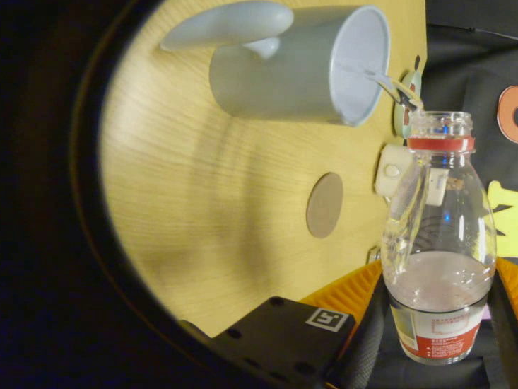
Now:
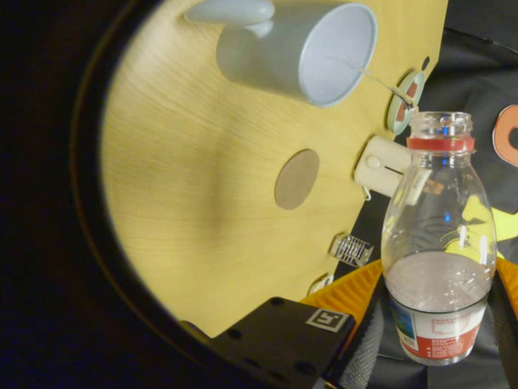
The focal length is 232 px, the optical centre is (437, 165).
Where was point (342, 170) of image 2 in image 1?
[364, 186]
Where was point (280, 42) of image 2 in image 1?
[293, 60]
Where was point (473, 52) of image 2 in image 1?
[459, 43]
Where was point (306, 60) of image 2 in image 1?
[335, 76]
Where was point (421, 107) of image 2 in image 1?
[424, 106]
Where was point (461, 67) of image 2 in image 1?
[451, 59]
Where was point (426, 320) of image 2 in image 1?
moved
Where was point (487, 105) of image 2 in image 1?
[485, 92]
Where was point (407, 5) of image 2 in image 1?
[386, 7]
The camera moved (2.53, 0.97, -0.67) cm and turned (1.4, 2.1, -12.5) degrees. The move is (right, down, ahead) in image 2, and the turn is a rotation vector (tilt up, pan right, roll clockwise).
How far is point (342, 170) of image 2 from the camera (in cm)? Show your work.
In image 1: (364, 186)
Lens distortion: too large to triangulate
Depth by eye ≈ 45.6 cm
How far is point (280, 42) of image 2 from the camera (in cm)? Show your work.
In image 1: (293, 60)
Lens distortion: too large to triangulate
Depth by eye ≈ 6.7 cm
